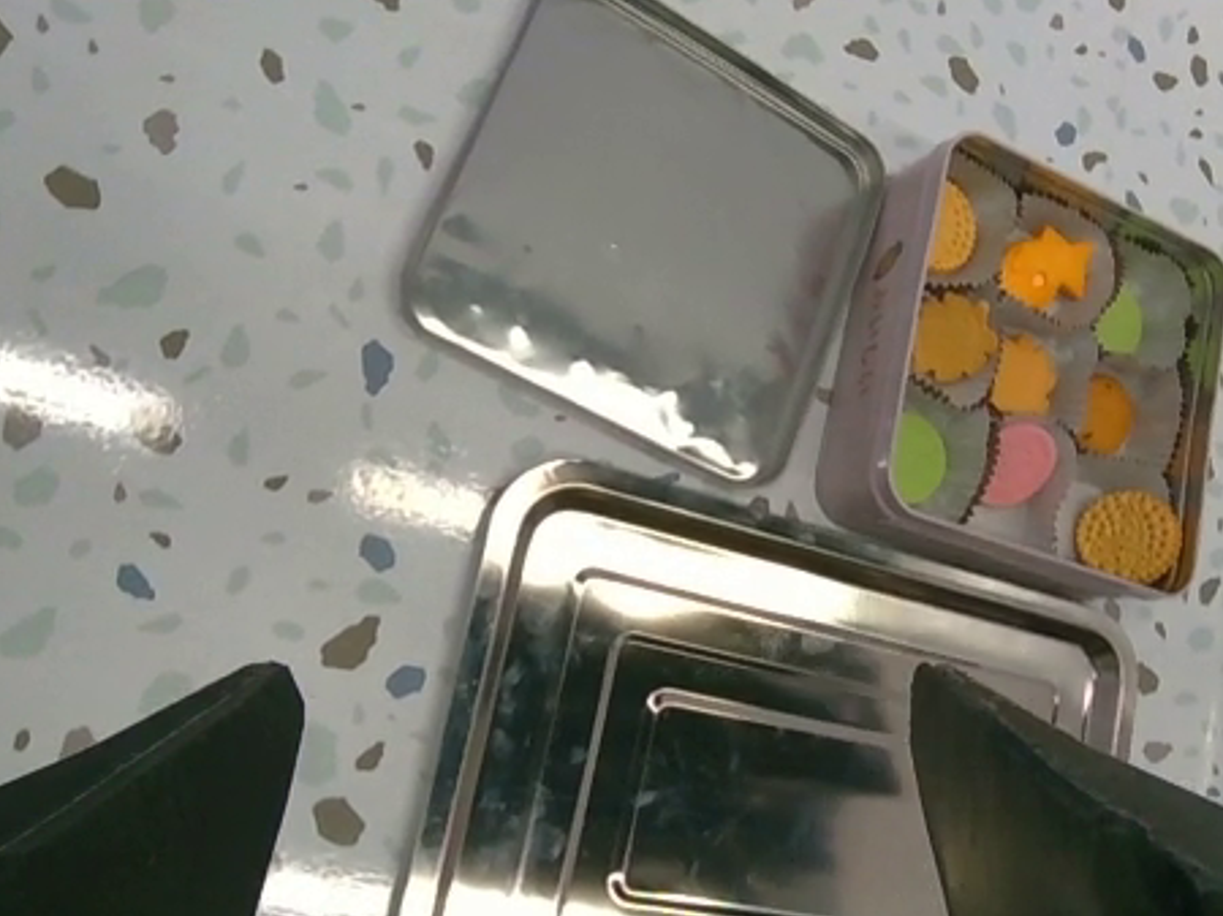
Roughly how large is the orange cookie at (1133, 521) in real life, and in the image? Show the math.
Real size ≈ 4.3 cm
Opposite edges: (1117, 572), (1143, 492)
Size in pixels = √((1143 − 1117)² + (572 − 492)²) = 84 px
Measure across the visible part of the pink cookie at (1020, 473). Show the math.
Real size ≈ 4.0 cm
Opposite edges: (1012, 505), (1034, 424)
Size in pixels = √((1034 − 1012)² + (505 − 424)²) = 84 px
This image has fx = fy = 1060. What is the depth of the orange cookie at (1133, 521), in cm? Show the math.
Depth = focal length × real size ÷ size in pixels = 1060 × 4.3 ÷ 84 = 54.3 cm
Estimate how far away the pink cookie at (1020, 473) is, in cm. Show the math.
Depth = focal length × real size ÷ size in pixels = 1060 × 4.0 ÷ 84 = 50.5 cm
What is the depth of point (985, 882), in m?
0.116
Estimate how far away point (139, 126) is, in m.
0.391
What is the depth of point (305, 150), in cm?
41.4
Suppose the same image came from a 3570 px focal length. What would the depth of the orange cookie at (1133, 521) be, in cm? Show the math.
Depth = focal length × real size ÷ size in pixels = 3570 × 4.3 ÷ 84 = 182.8 cm
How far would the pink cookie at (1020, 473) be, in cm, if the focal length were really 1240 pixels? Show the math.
Depth = focal length × real size ÷ size in pixels = 1240 × 4.0 ÷ 84 = 59.0 cm
